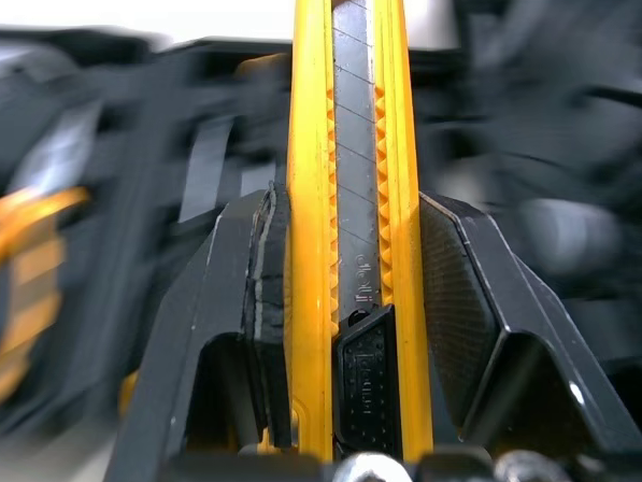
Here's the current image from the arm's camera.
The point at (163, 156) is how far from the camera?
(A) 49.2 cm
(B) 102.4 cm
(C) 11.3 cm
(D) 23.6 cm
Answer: D
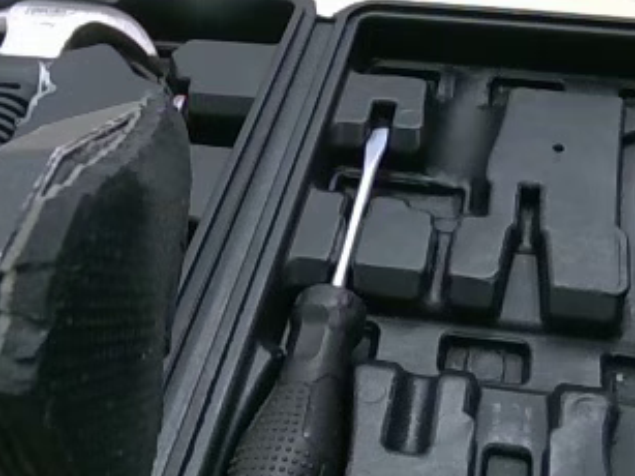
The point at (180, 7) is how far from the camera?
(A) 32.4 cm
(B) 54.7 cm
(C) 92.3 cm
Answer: A
